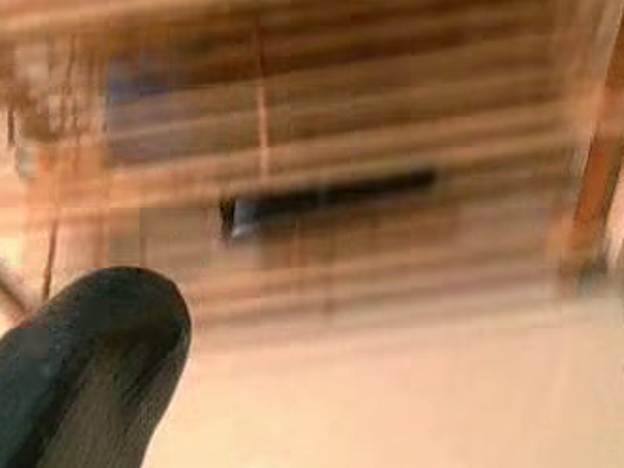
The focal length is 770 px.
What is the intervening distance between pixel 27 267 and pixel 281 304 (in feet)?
0.911

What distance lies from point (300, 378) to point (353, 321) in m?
0.088

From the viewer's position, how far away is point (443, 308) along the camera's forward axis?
0.860 m

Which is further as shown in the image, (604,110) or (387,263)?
(387,263)

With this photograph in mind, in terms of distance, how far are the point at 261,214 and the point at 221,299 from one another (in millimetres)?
108

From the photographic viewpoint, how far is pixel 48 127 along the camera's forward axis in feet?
2.736

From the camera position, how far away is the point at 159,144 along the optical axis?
806 mm

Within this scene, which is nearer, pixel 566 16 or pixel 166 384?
pixel 166 384

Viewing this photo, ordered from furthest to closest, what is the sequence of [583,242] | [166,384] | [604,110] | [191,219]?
[191,219] > [583,242] > [604,110] > [166,384]

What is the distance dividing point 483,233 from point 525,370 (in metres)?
0.163

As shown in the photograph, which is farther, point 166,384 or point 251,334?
point 251,334

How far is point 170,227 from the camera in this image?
0.936 m

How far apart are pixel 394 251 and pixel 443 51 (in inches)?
9.18

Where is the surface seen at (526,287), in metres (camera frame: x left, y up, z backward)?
(-0.245, -0.062, -0.859)

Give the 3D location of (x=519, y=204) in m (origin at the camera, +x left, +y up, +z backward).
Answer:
(-0.242, 0.033, -0.881)

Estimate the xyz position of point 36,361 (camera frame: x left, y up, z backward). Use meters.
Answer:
(0.026, -0.012, -0.073)

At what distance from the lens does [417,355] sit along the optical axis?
832mm

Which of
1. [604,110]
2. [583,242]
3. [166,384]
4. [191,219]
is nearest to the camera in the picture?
[166,384]

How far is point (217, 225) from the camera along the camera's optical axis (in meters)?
0.926

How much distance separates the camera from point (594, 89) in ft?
2.186

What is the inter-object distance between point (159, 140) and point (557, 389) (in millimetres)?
491

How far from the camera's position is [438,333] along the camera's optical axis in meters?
0.842

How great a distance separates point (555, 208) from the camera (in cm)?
86.6
